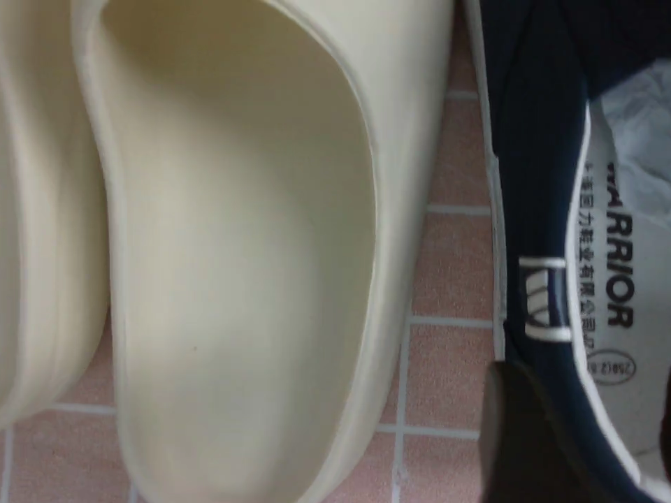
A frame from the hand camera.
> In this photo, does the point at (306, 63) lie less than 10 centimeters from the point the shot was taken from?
No.
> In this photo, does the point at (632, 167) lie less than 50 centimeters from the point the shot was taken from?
Yes.
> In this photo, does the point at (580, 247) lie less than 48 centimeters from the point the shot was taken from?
Yes.
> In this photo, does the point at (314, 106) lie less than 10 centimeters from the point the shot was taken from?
No.
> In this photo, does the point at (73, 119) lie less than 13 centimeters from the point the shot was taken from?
No.
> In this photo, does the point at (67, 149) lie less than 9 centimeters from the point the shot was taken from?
No.
